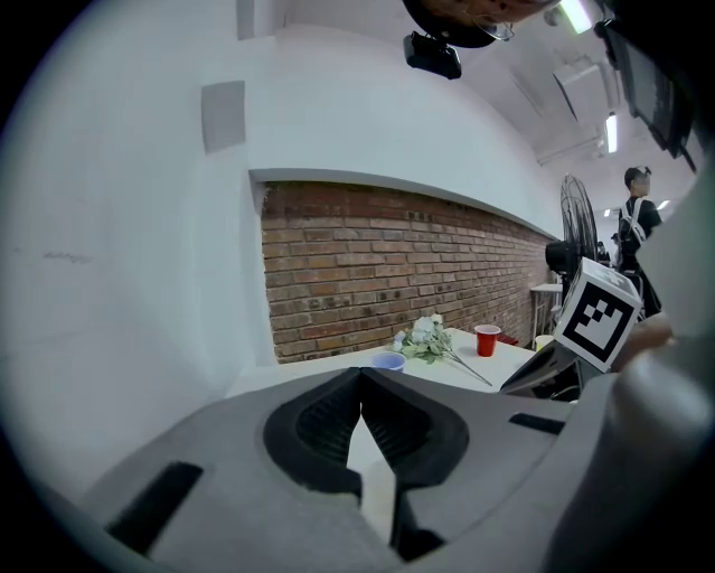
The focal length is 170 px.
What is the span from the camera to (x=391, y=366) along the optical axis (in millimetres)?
336

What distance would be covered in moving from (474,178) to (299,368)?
133.1cm

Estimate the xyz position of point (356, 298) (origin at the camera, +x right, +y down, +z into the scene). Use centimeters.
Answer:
(-0.5, 5.3, 75.4)

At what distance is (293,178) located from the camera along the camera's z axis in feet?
1.921

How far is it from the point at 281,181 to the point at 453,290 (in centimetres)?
109.2

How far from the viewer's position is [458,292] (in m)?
0.969

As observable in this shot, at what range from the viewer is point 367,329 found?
0.772m

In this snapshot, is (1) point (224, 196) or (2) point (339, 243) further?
(2) point (339, 243)

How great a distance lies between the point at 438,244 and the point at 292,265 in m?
0.792

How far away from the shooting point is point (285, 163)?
502mm

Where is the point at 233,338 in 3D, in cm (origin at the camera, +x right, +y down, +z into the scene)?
(-36.4, 15.3, 42.0)

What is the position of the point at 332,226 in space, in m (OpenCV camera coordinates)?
(-0.109, -0.265, 0.717)

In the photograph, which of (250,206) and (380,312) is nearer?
(250,206)

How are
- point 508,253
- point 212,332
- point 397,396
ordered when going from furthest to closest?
point 508,253, point 212,332, point 397,396

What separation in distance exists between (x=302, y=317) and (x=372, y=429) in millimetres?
637

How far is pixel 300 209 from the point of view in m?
0.669

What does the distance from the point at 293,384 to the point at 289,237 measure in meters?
0.677

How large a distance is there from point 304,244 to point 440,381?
2.179 ft

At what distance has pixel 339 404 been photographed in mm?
80

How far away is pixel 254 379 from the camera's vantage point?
372 mm

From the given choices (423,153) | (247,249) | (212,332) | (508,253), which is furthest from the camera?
(508,253)

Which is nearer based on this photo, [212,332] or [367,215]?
[212,332]

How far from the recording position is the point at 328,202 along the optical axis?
707 millimetres
